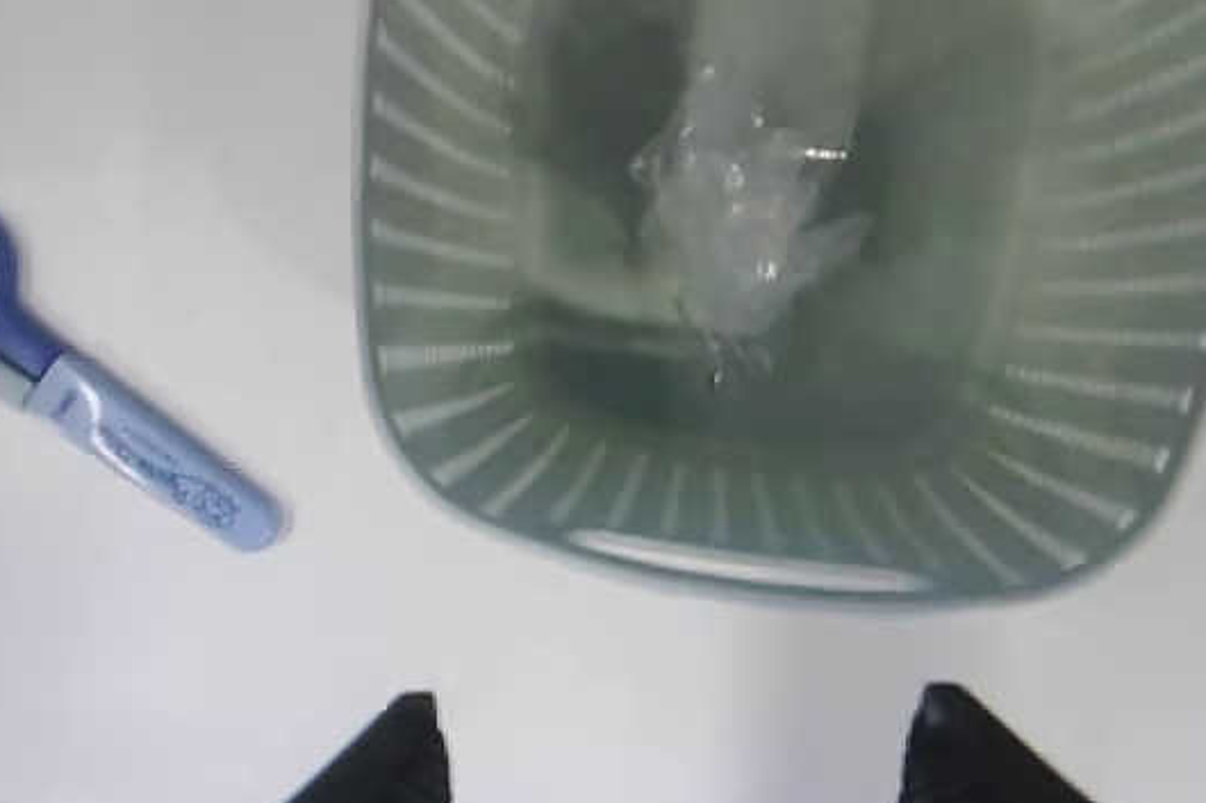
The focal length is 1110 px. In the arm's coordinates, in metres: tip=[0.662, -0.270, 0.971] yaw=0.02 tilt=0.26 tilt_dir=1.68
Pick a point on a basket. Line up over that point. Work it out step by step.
Basket: at (633, 540)
Going straight down, the gripper lands at: (675, 516)
Error right in the image: about -0.008 m
Error up in the image: about -0.002 m
Image right, in the arm's axes = (cos(yaw), sin(yaw)) = (cos(0.02), sin(0.02)) = (1.000, 0.020)
Image up, in the arm's axes = (-sin(yaw), cos(yaw)) = (-0.020, 1.000)
Move = error right * image right + error up * image up = -0.008 * (1.000, 0.020) + (-0.002) * (-0.020, 1.000) = (-0.008, -0.002) m
Target = tip + move = (0.662, -0.270) + (-0.008, -0.002) = (0.654, -0.272) m
Length of the move = sqrt((-0.008)^2 + (-0.002)^2) = 0.008 m
Lined up before the move (within 0.02 m)? 0.008 < 0.02, so yes
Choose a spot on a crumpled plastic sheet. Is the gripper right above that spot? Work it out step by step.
Crumpled plastic sheet: at (733, 199)
Going straight down, the gripper lands at: (675, 516)
Error right in the image: about 0.014 m
Error up in the image: about 0.070 m
Image right, in the arm's axes = (cos(yaw), sin(yaw)) = (cos(0.02), sin(0.02)) = (1.000, 0.020)
Image up, in the arm's axes = (-sin(yaw), cos(yaw)) = (-0.020, 1.000)
Move = error right * image right + error up * image up = 0.014 * (1.000, 0.020) + 0.070 * (-0.020, 1.000) = (0.013, 0.070) m
Target = tip + move = (0.662, -0.270) + (0.013, 0.070) = (0.675, -0.200) m
Length of the move = sqrt(0.013^2 + 0.070^2) = 0.071 m
Lined up (within 0.02 m)? 0.071 >= 0.02, so no
